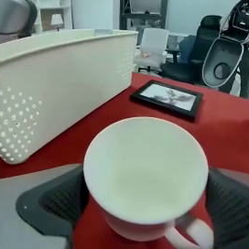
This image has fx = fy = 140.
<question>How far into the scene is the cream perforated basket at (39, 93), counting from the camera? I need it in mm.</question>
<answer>Around 169 millimeters.</answer>
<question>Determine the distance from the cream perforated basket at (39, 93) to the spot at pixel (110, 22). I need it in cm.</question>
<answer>It's about 278.4 centimeters.</answer>
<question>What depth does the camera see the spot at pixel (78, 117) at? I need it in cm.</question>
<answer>Looks like 25.1 centimeters.</answer>
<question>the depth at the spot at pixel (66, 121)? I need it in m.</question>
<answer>That's 0.231 meters.</answer>
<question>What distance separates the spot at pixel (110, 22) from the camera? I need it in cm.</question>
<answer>Estimated at 221.8 centimeters.</answer>
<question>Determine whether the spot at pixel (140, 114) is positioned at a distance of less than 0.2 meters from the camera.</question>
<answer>no</answer>
